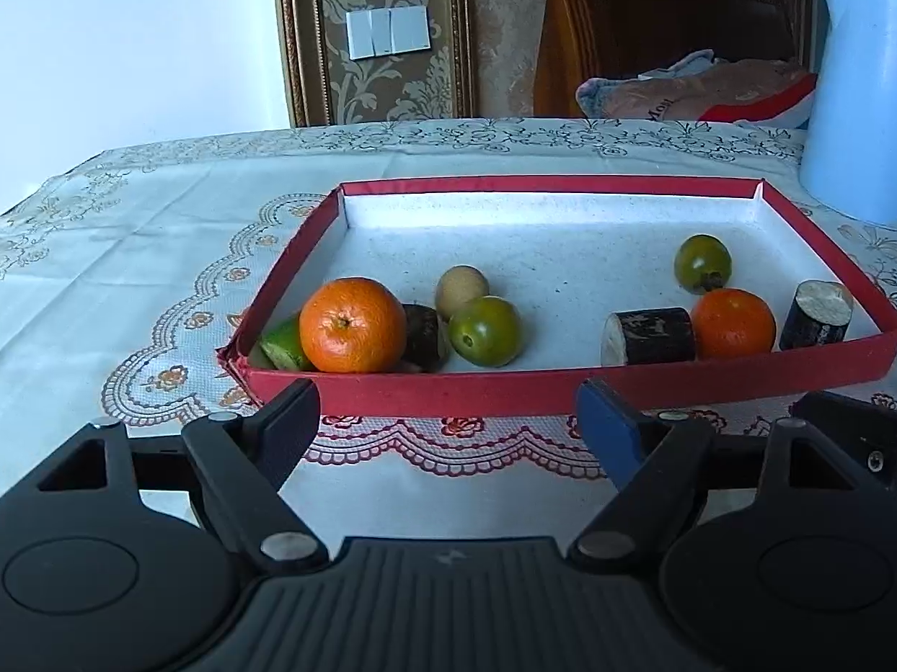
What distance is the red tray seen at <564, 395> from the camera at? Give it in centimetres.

21.0cm

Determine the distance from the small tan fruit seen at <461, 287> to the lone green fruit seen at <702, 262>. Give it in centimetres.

13.3cm

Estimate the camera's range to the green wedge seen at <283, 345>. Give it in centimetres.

22.0cm

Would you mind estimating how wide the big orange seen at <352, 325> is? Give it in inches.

1.7in

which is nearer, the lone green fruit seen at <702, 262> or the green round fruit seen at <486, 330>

the green round fruit

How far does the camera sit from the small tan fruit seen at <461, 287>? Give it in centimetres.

26.8cm

